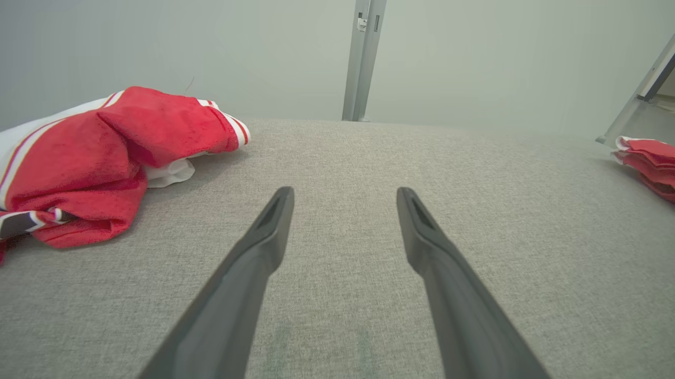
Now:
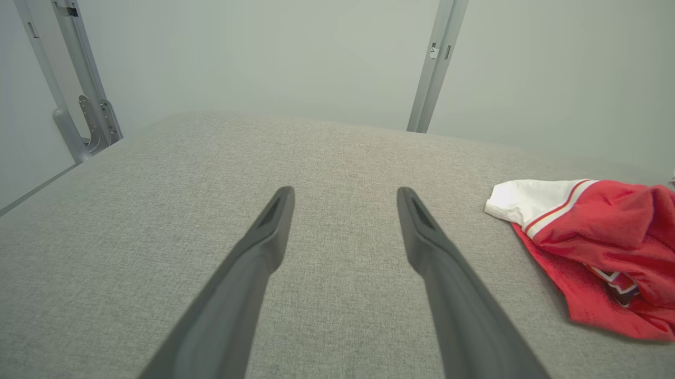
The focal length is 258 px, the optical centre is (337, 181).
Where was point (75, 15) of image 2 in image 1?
out of view
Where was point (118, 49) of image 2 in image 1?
out of view
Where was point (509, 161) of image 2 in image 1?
[453, 148]
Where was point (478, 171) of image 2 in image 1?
[418, 168]
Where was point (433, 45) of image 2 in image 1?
[360, 15]
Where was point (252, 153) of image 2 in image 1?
hidden
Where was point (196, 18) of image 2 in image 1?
out of view
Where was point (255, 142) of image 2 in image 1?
hidden
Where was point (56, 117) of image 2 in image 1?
out of view
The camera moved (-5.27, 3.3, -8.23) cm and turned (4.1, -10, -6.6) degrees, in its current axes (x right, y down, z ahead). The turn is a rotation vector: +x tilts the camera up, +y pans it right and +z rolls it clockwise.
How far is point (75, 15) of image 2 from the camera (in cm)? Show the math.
Same point in image 1: out of view, so can't triangulate
Depth ≈ 58.0 cm
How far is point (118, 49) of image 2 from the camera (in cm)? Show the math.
Same point in image 1: out of view, so can't triangulate
Depth ≈ 63.4 cm
